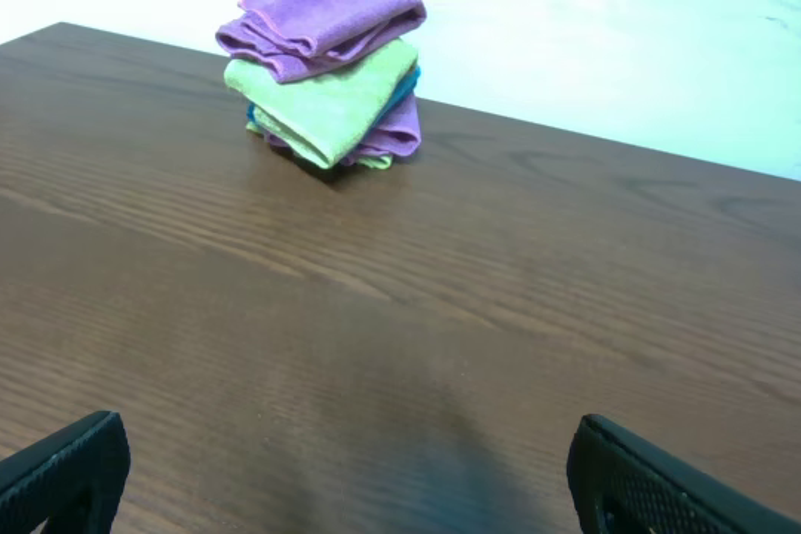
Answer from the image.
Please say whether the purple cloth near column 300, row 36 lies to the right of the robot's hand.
no
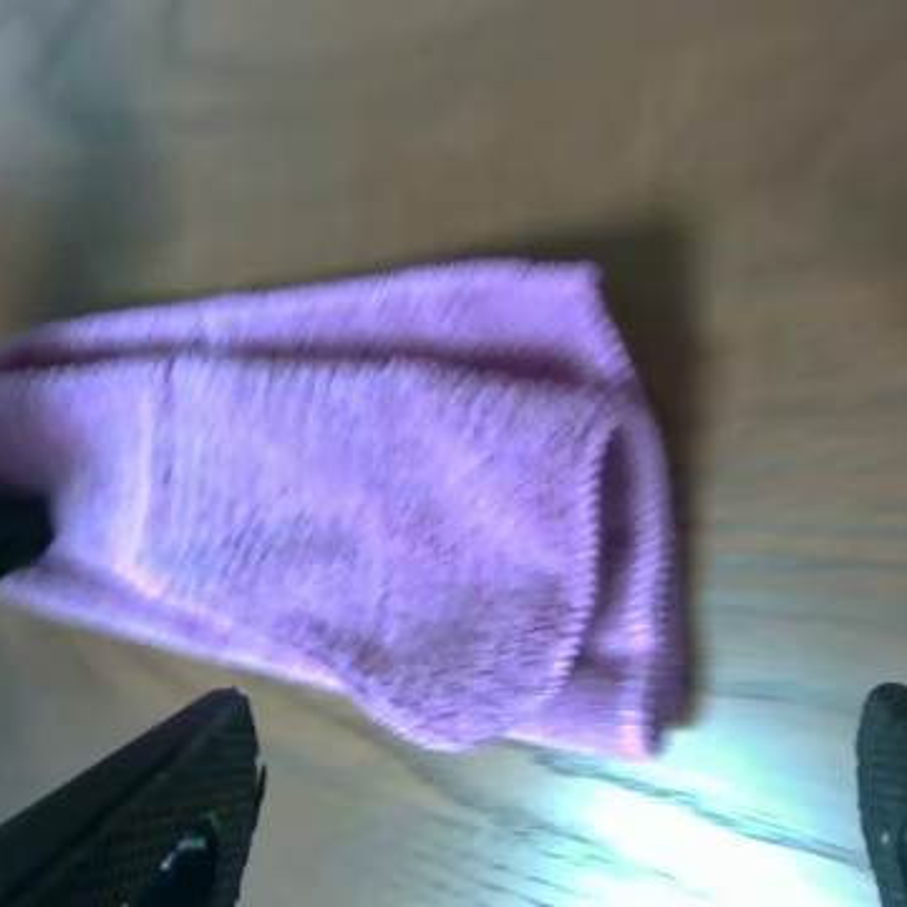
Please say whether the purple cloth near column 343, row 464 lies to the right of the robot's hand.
no
